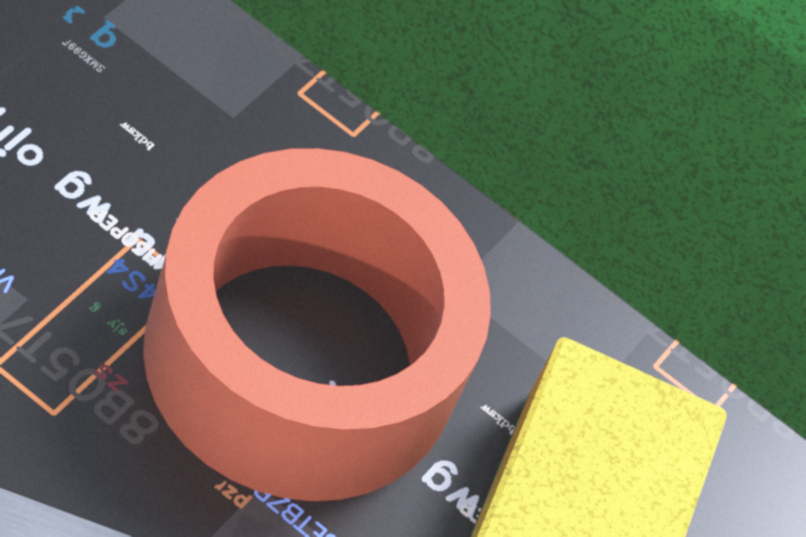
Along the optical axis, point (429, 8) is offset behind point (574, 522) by 42.2 centimetres.
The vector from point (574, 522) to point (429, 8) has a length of 47.1 centimetres.
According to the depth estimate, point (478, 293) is 80.7 centimetres from the camera.
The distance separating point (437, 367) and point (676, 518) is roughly 9.0 centimetres.
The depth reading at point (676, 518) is 78.7 centimetres.
